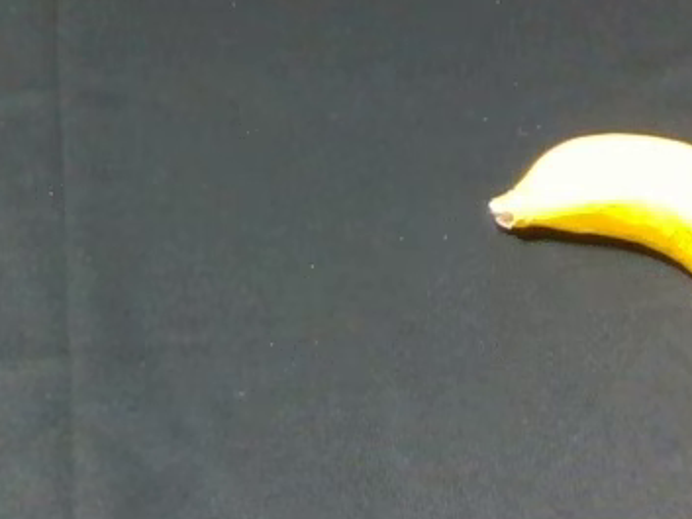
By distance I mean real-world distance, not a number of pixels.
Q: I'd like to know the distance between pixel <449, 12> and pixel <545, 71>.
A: approx 46 mm
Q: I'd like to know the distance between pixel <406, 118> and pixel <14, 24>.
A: approx 158 mm
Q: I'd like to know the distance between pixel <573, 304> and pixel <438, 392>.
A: approx 60 mm
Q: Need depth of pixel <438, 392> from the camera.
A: 392 mm from the camera.
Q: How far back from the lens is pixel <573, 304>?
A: 416 mm from the camera.
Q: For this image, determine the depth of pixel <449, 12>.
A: It's about 489 mm away.
